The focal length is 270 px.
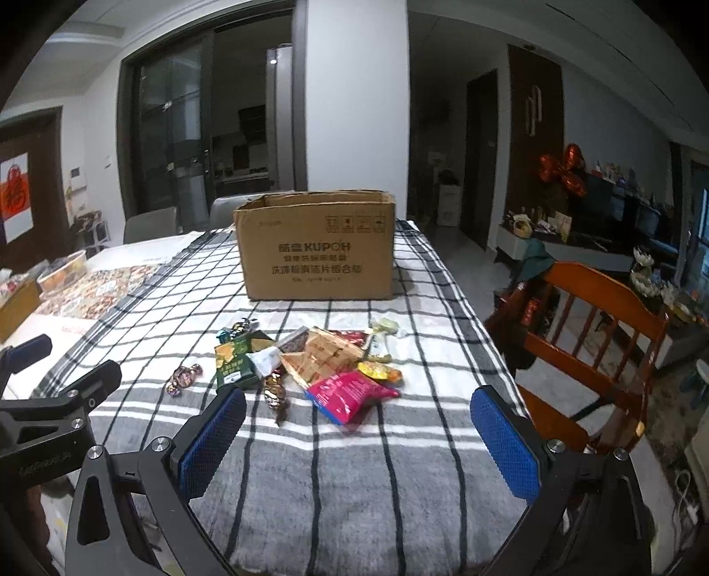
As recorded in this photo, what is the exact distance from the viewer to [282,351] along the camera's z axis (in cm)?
28.9

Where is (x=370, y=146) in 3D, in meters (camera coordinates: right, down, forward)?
(0.066, -0.914, 1.387)

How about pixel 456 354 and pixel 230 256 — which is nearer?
pixel 456 354

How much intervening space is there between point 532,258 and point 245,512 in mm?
598

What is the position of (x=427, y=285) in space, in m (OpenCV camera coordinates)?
(0.121, -0.035, 0.470)

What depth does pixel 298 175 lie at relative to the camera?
1489mm

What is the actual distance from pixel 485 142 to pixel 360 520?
335.9cm

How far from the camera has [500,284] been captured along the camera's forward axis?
6.863ft

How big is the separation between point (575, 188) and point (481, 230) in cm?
127.4

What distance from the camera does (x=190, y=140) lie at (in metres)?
1.376

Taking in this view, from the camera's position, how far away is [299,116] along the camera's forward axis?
4.230 feet

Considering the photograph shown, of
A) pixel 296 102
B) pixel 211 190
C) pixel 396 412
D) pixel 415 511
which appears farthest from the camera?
pixel 211 190

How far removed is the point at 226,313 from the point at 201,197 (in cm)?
170.9

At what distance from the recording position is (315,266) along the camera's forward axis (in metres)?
0.392

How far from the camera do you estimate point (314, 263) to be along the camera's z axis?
39.0 cm

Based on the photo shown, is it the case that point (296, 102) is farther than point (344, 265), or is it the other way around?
point (296, 102)

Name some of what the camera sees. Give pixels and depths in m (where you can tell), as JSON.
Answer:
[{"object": "tan packet", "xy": [326, 355], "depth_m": 0.275}, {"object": "green packet", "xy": [235, 361], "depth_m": 0.279}, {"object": "open cardboard box", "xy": [316, 246], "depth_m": 0.377}, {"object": "red wooden chair", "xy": [590, 336]}, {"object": "pink packet", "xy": [350, 392], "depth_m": 0.236}]

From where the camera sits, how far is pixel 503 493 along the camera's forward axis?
6.33 inches
